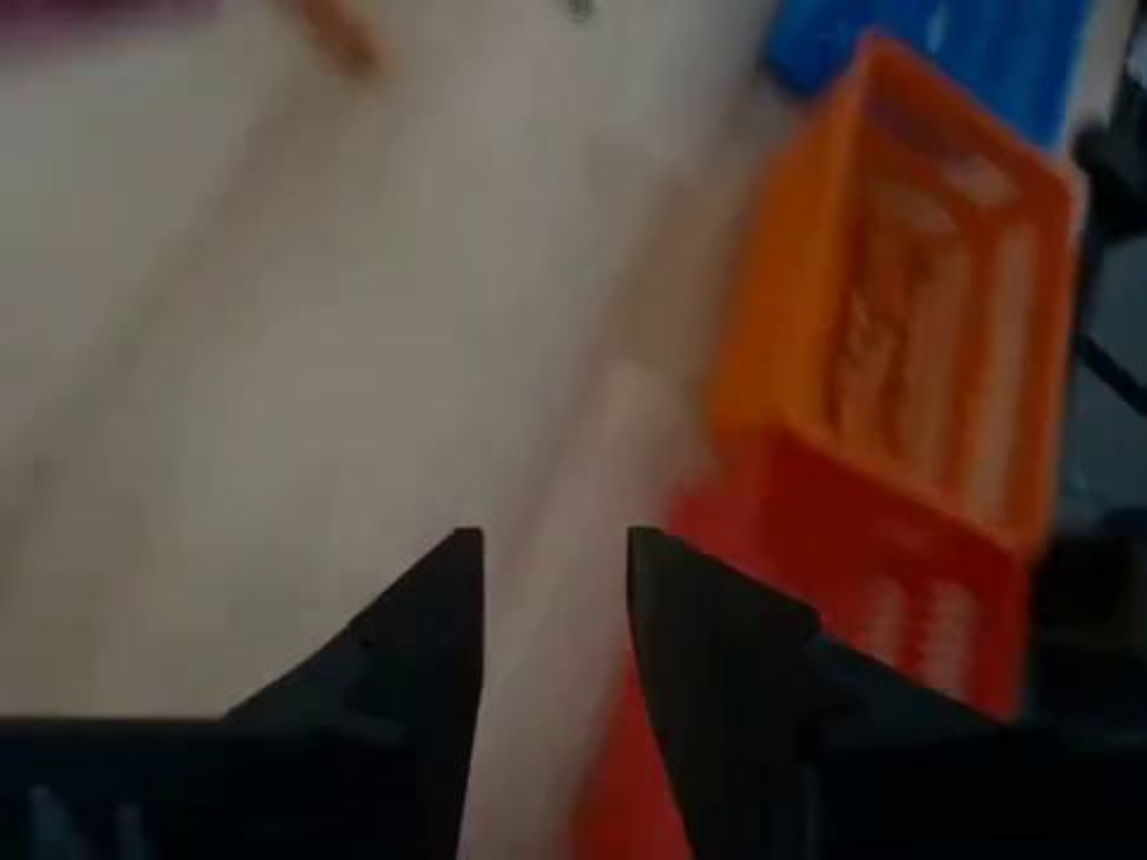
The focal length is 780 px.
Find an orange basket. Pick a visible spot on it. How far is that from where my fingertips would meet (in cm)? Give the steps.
Where the fingertips would meet: at (569, 572), depth ≈ 11.0 cm
Orange basket: at (899, 323), depth ≈ 31.9 cm
Forward = object depth - fingertip depth = 31.9 - 11.0 = 20.9 cm
Right of the fingertips ≈ 15.6 cm
Down from the fingertips ≈ -6.6 cm
Straight-line distance = sqrt(forward^2 + right^2 + down^2) = sqrt(20.9^2 + 15.6^2 + (-6.6)^2) = 26.9 cm
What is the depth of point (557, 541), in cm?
25.5
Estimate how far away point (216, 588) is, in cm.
21.4
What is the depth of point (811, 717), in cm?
6.0
